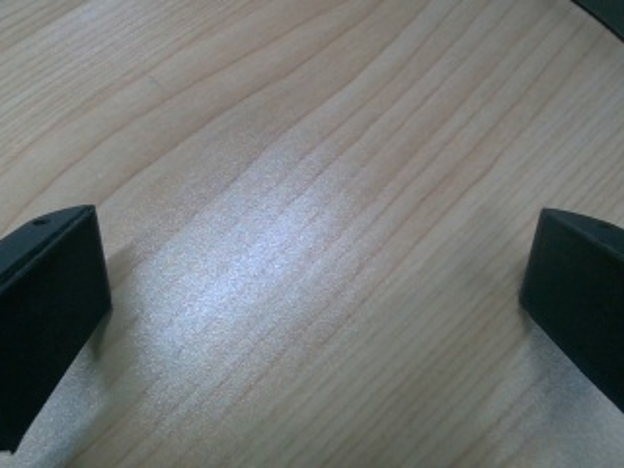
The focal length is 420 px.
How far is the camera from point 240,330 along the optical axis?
9.2cm

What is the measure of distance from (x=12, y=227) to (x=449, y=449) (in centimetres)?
10.9

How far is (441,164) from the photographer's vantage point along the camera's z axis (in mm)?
113

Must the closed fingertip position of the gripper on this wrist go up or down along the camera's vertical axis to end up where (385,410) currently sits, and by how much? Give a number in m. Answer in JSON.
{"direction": "down", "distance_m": 0.030}

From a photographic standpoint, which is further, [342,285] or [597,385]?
[342,285]

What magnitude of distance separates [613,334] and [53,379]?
9.1 cm

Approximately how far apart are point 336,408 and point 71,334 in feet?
0.175

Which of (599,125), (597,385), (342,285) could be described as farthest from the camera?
(599,125)

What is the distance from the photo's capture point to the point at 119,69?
0.116 meters

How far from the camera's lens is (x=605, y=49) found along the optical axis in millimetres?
133

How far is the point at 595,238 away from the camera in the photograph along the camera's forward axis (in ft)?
0.240

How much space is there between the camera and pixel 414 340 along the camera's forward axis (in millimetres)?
95

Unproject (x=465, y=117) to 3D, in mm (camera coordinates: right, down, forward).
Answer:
(42, -32, 119)

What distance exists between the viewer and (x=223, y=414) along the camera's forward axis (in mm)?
85

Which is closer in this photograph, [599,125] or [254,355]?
[254,355]

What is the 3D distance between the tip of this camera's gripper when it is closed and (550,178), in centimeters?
6.2

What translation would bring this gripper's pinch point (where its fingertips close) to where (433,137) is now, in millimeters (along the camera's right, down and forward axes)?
(28, -32, 3)

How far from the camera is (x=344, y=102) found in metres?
0.117

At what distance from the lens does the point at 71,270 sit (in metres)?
0.070

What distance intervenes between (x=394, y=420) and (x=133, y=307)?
2.40 inches

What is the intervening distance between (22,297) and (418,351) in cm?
7.6

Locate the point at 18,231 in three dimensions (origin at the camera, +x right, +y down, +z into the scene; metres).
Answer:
(-0.050, -0.001, 0.069)

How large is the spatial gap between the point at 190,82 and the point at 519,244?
9.6cm

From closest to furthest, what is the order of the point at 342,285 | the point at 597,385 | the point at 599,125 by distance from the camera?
the point at 597,385 → the point at 342,285 → the point at 599,125

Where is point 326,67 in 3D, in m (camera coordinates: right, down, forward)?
(0.004, -0.048, 0.122)

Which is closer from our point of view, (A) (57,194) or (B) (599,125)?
(A) (57,194)

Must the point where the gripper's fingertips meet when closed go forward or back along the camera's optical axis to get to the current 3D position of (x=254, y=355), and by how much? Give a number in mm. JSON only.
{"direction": "back", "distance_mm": 23}
